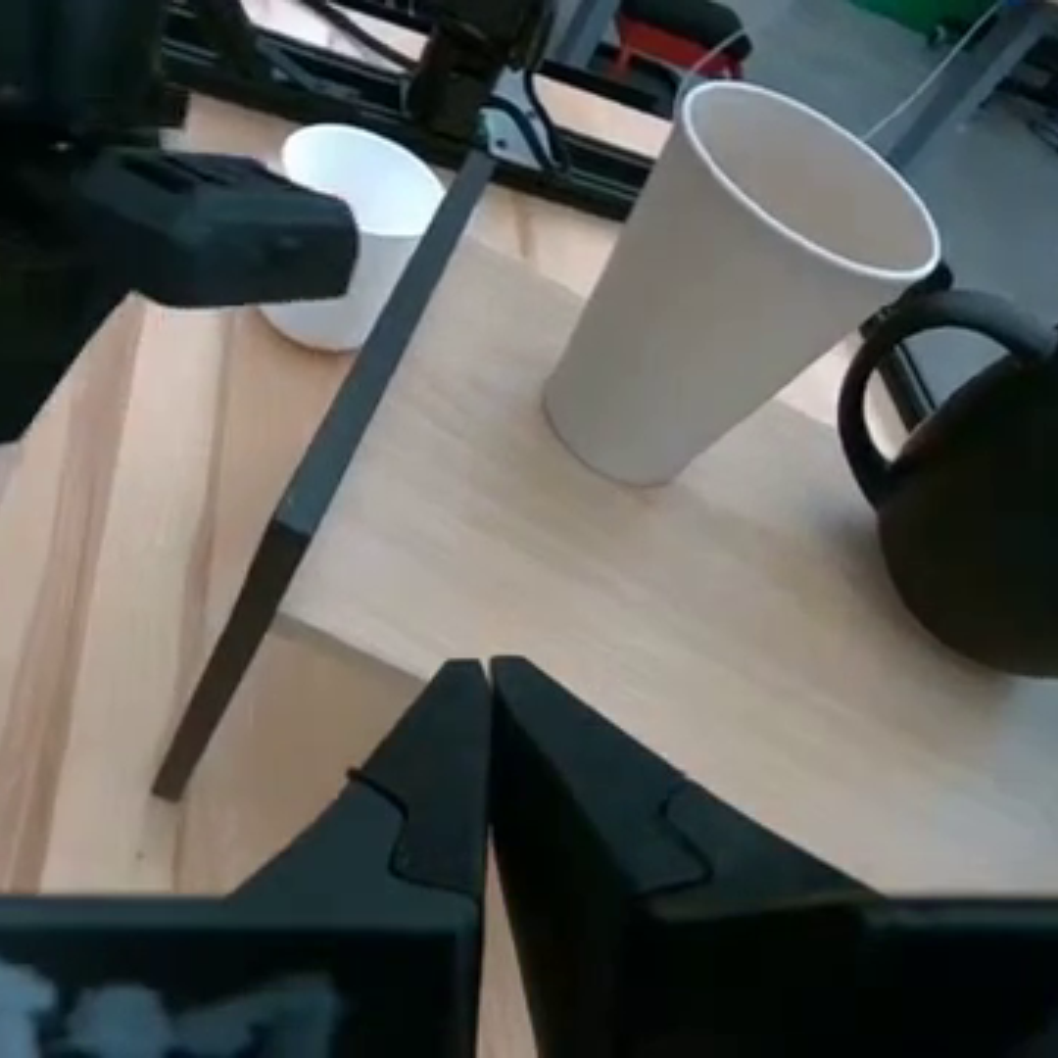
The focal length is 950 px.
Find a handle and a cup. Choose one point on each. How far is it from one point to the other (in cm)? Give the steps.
Handle: pixel (968, 310), depth ≈ 27.8 cm
Cup: pixel (780, 236), depth ≈ 23.3 cm
Offset in the image plane ≈ 7.5 cm
Depth offset = 27.8 - 23.3 = 4.5 cm
Straight-line distance = sqrt(offset in the image plane^2 + depth offset^2) = sqrt(7.5^2 + 4.5^2) = 8.7 cm
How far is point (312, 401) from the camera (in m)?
0.495
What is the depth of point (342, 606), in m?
0.249
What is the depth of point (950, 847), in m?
0.275
